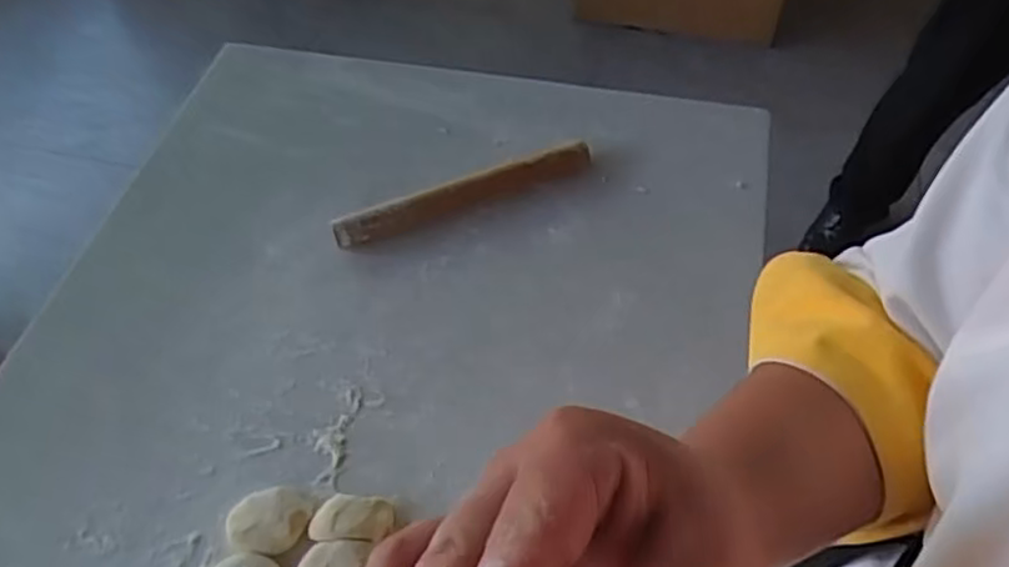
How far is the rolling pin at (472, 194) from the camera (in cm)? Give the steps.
Edge pixels: (333, 238), (591, 152)
Real span ≈ 24.8 cm
Apparent span = √((591 − 333)² + (238 − 152)²) = 272 px
Focal length ≈ 780 px
Distance from the camera = focal length × real span / apparent span = 780 × 24.8 / 272 = 71.1 cm
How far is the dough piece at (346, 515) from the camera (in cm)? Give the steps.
Edge pixels: (310, 521), (395, 521)
Real span ≈ 5.9 cm
Apparent span = 395 − 310 = 85 px
Distance from the camera = focal length × real span / apparent span = 780 × 5.9 / 85 = 54.1 cm
